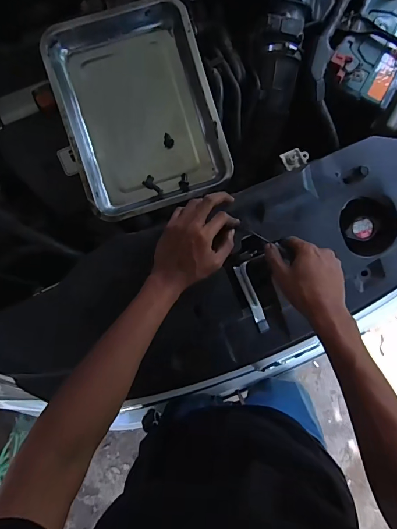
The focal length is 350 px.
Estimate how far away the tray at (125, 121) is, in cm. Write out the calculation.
Edge pixels: (107, 9), (165, 206)
True size ≈ 38.0 cm
Size in the image = √((165 - 107)² + (206 - 9)²) = 205 px
Depth = focal length · true size / size in the image = 350 · 38.0 / 205 = 64.9 cm
